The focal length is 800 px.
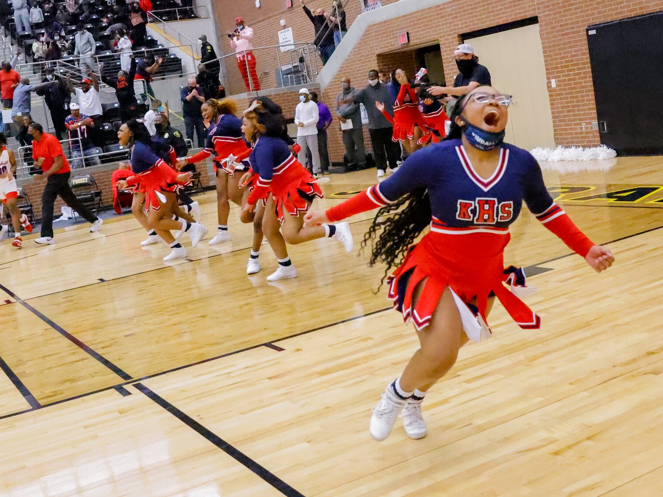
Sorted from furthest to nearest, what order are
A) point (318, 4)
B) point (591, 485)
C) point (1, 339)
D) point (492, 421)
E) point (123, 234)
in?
point (318, 4) → point (123, 234) → point (1, 339) → point (492, 421) → point (591, 485)

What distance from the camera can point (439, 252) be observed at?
3.42 m

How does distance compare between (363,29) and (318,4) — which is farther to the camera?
(318,4)

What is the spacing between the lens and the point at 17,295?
846 cm

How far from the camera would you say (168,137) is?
1679cm

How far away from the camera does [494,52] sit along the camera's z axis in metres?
15.4

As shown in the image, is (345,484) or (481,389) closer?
(345,484)

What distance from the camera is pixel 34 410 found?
4.60 metres

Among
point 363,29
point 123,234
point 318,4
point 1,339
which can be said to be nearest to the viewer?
point 1,339

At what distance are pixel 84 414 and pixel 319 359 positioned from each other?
1406mm

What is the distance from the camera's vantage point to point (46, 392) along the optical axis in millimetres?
4937

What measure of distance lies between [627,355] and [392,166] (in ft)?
39.2

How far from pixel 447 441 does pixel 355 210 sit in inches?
42.3

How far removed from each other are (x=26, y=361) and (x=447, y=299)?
11.9ft

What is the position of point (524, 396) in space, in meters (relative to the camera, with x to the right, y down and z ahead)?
(0.90, 0.70, 4.03)

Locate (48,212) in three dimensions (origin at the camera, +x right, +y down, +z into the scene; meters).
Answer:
(-4.46, -0.56, 12.26)

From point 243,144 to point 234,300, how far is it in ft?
7.14

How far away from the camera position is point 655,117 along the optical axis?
12.9 metres

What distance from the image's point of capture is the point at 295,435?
383 cm

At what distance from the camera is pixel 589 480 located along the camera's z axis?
3.14 meters

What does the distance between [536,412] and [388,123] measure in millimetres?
12126

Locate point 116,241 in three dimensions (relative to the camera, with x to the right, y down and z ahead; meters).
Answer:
(-3.23, -0.09, 11.82)

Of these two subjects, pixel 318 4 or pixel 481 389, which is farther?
pixel 318 4
